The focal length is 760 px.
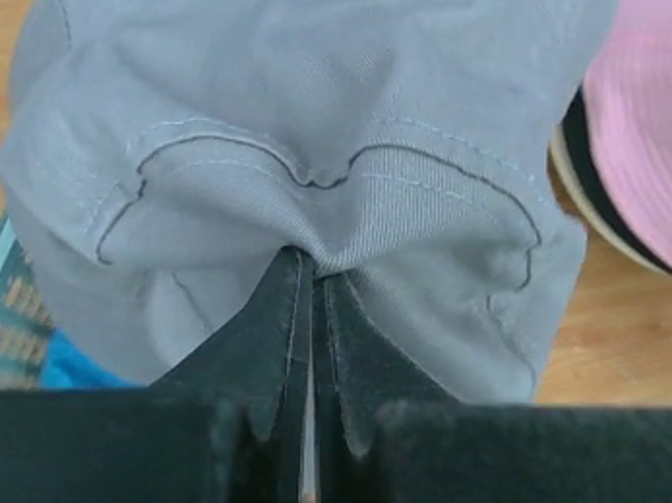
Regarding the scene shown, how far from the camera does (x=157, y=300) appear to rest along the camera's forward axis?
6.60 inches

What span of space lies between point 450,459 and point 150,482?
0.51 inches

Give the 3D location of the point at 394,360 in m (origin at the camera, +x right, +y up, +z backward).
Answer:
(0.007, -0.013, -0.094)

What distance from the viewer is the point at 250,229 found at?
0.142m

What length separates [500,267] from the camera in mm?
153

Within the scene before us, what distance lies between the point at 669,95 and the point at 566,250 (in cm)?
30.5

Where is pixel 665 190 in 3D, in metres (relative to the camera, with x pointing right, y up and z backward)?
(0.190, 0.036, -0.440)

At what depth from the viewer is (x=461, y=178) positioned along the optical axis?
137 mm

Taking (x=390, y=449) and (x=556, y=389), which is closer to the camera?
(x=390, y=449)

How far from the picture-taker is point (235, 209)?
14.0 centimetres

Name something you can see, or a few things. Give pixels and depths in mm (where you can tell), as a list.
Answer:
- grey hat [324, 35]
- fabric [332, 213]: 135 mm

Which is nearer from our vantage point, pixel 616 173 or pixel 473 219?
pixel 473 219

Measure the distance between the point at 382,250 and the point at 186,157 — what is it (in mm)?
41

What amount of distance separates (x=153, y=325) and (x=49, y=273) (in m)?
0.027

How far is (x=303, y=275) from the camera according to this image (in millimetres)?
128

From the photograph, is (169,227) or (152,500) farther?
(169,227)

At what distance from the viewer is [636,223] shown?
45.7 centimetres

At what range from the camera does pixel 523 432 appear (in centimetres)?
3.5
